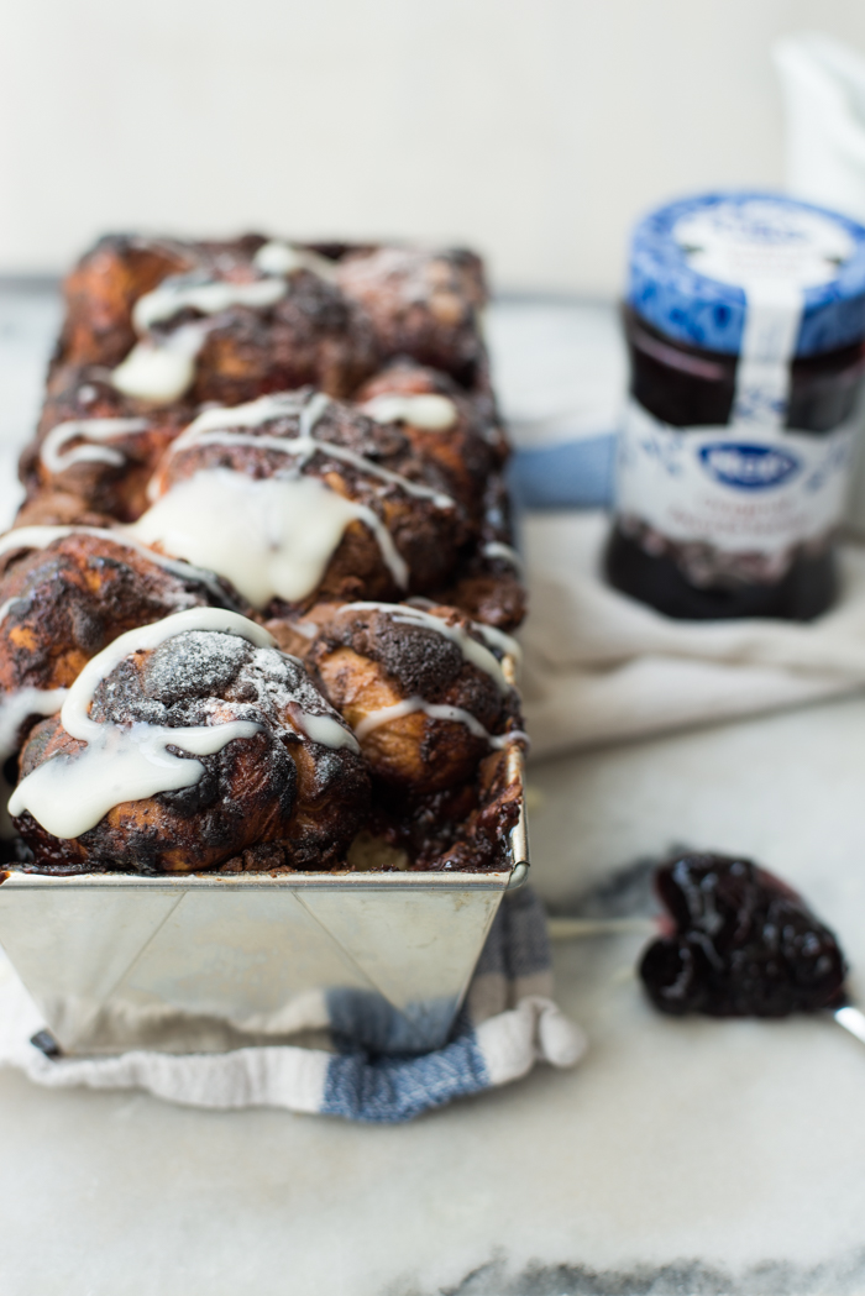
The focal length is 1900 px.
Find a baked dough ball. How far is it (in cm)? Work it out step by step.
Location: (229, 775)
Opposite edges: (21, 772), (356, 749)
Size in the image = sqrt((356 - 21)^2 + (772 - 749)^2) = 336 px
True size: about 7.0 cm
Depth = focal length * true size / size in the image = 1900 * 7.0 / 336 = 39.6 cm
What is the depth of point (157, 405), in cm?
50.1
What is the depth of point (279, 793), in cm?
39.2
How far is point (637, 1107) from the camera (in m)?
0.454
